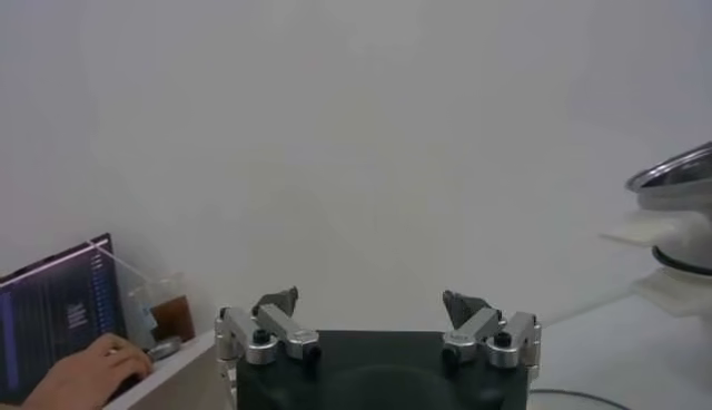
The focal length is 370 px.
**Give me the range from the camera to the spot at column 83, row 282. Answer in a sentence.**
From where the picture was taken, the spot at column 83, row 282 is about 71.4 centimetres away.

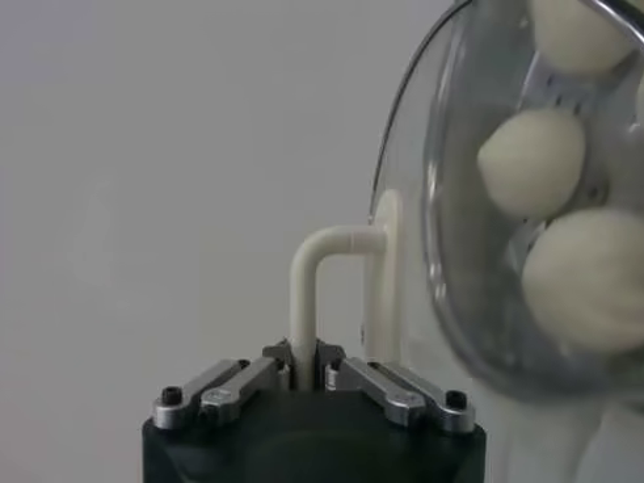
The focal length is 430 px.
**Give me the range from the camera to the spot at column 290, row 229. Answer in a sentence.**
From where the picture was taken, the spot at column 290, row 229 is about 55.0 centimetres away.

